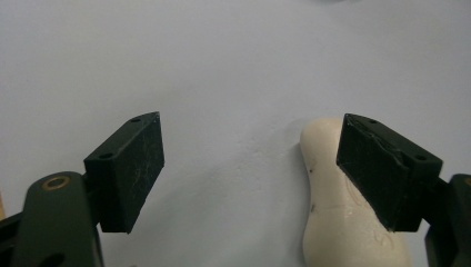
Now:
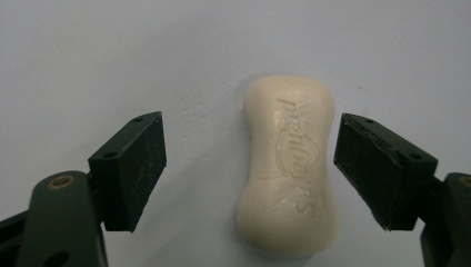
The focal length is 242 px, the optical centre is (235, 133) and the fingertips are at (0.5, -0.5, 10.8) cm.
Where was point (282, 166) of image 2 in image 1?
[354, 195]
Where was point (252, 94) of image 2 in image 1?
[312, 129]
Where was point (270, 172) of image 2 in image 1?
[343, 201]
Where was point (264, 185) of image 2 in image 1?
[339, 213]
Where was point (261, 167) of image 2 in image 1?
[331, 196]
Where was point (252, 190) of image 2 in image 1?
[324, 219]
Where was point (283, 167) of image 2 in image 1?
[355, 196]
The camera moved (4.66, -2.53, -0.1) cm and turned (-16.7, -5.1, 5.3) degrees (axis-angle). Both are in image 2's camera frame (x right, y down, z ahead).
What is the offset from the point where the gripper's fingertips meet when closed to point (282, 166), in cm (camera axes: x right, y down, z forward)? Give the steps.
Match in image 1: (354, 195)
Lens distortion: small
Without the rotation = (354, 195) rotated by (16.7, 5.1, -5.3) degrees = (381, 112)
Parallax in x = 381 - 282 = 99 px
Pixels from centre = 381 - 235 = 146 px
Depth = (focal length * move right - pixels from centre * move ahead) / parallax = (242 * 4.66 - 146 * (-0.1)) / 99 = (1127.72 - (-14.6)) / 99 = 1142.32 / 99 = 11.5 cm
Right of the camera = (x - centre x) * depth / focal length = (282 - 235) * 11.5 / 242 = 2.2 cm
Down from the camera = (y - centre y) * depth / focal length = (166 - 133) * 11.5 / 242 = 1.6 cm
From the fingertips = (right, down, depth) - fingertips = (2.2, 1.6, 11.5) - (0.5, -0.5, 10.8) = (1.7, 2.1, 0.7) cm
If I closed now, would that point be between the fingertips? no
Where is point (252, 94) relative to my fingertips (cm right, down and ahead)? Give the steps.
Match in image 1: (312, 129)
Lens distortion: small
Without the rotation = (312, 129) rotated by (16.7, 5.1, -5.3) degrees = (337, 46)
Parallax in x = 337 - 252 = 85 px
Pixels from centre = 337 - 235 = 102 px
Depth = (focal length * move right - pixels from centre * move ahead) / parallax = (242 * 4.66 - 102 * (-0.1)) / 85 = (1127.72 - (-10.2)) / 85 = 1137.92 / 85 = 13.4 cm
Right of the camera = (x - centre x) * depth / focal length = (252 - 235) * 13.4 / 242 = 0.9 cm
Down from the camera = (y - centre y) * depth / focal length = (94 - 133) * 13.4 / 242 = -2.2 cm
From the fingertips = (right, down, depth) - fingertips = (0.9, -2.2, 13.4) - (0.5, -0.5, 10.8) = (0.4, -1.7, 2.6) cm
If I closed now, would that point be between the fingertips? no
